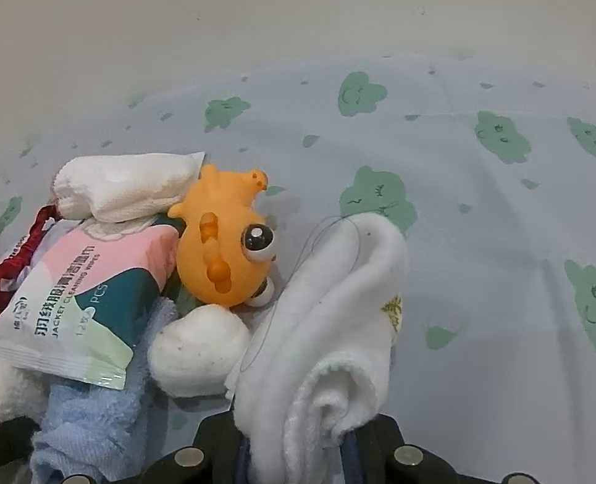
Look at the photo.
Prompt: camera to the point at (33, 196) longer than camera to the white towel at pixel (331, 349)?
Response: Yes.

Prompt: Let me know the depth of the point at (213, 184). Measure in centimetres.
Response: 18.6 centimetres.

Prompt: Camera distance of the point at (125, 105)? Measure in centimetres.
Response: 42.2 centimetres.

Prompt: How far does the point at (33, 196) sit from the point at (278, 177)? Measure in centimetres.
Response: 29.6 centimetres.

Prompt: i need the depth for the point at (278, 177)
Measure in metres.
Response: 0.252 metres.

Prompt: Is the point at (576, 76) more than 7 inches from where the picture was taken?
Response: Yes.

